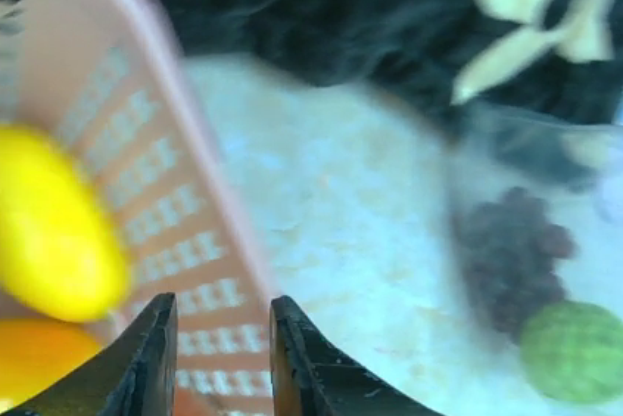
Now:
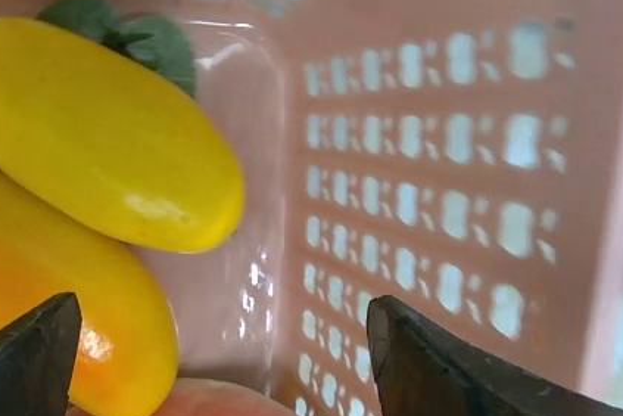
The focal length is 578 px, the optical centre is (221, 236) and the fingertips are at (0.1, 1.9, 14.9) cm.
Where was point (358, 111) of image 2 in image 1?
[98, 131]
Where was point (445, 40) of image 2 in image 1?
[89, 79]
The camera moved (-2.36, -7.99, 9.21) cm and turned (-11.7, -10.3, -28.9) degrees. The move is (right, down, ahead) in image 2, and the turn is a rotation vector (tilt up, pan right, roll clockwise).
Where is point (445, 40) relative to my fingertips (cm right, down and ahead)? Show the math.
Match in image 1: (89, 79)
Lens distortion: small
With the camera's turn undone = (89, 79) rotated by (11.7, 10.3, 28.9) degrees = (314, -72)
Shift in x = 314 - 445 = -131 px
Pixels from centre = 314 - 221 = 93 px
Depth = (focal length * move right - pixels from centre * move ahead) / shift = (578 * (-2.36) - 93 * 9.21) / (-131) = (-1364.08 - 856.53) / (-131) = -2220.61 / (-131) = 17.0 cm
Right of the camera = (x - centre x) * depth / focal length = (445 - 221) * 17.0 / 578 = 6.6 cm
Down from the camera = (y - centre y) * depth / focal length = (40 - 236) * 17.0 / 578 = -5.8 cm
From the fingertips = (right, down, depth) - fingertips = (6.6, -5.8, 17.0) - (0.1, 1.9, 14.9) = (6.5, -7.7, 2.1) cm
If I closed now, would that point be between the fingertips? no
